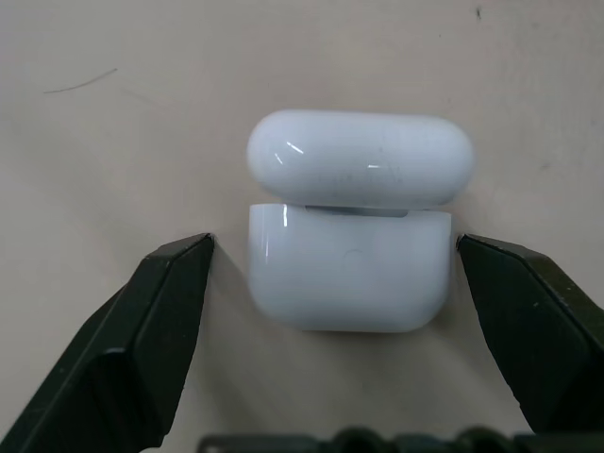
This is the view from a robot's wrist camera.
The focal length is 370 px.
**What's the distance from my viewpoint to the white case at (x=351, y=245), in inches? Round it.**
3 inches

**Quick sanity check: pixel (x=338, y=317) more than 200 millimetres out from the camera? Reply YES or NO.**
NO

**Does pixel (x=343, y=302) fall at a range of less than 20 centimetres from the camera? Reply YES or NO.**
YES

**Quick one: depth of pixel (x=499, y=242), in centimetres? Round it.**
9 centimetres

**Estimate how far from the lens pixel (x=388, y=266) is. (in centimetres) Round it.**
8 centimetres

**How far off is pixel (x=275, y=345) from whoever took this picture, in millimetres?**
98 millimetres

